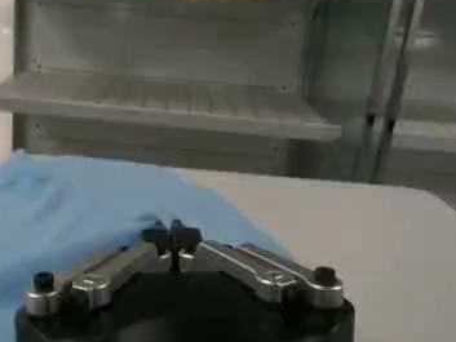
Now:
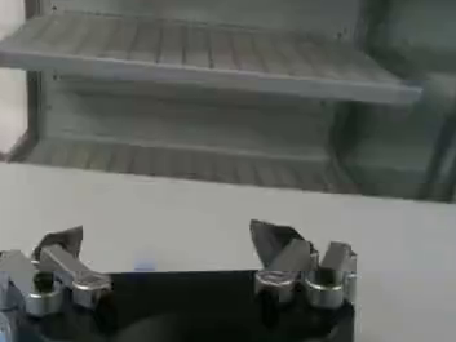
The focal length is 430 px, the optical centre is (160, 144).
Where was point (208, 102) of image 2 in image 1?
[173, 147]
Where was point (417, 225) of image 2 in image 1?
[261, 186]
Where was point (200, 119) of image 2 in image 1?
[166, 162]
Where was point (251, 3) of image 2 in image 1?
[207, 61]
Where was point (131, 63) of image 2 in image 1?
[96, 107]
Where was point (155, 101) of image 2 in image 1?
[126, 146]
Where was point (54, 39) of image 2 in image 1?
[35, 89]
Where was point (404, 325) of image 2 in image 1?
[217, 227]
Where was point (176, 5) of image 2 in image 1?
[143, 64]
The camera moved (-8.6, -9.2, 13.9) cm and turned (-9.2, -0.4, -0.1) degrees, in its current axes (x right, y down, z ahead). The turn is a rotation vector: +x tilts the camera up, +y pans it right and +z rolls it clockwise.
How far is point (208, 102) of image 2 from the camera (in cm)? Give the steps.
Match in image 1: (173, 147)
Lens distortion: small
Corrected for the turn = (173, 147) rotated by (9.2, 0.4, 0.1) degrees = (176, 77)
Shift in x = 176 - 208 = -32 px
Pixels from centre = 176 - 160 = 16 px
Depth = (focal length * move right - pixels from centre * move ahead) / shift = (430 * (-8.6) - 16 * 13.9) / (-32) = (-3698 - 222.4) / (-32) = -3920.4 / (-32) = 122.5 cm
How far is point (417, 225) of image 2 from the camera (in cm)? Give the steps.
Match in image 1: (261, 186)
Lens distortion: small
Corrected for the turn = (261, 186) rotated by (9.2, 0.4, 0.1) degrees = (264, 117)
Shift in x = 264 - 417 = -153 px
Pixels from centre = 264 - 160 = 104 px
Depth = (focal length * move right - pixels from centre * move ahead) / shift = (430 * (-8.6) - 104 * 13.9) / (-153) = (-3698 - 1445.6) / (-153) = -5143.6 / (-153) = 33.6 cm
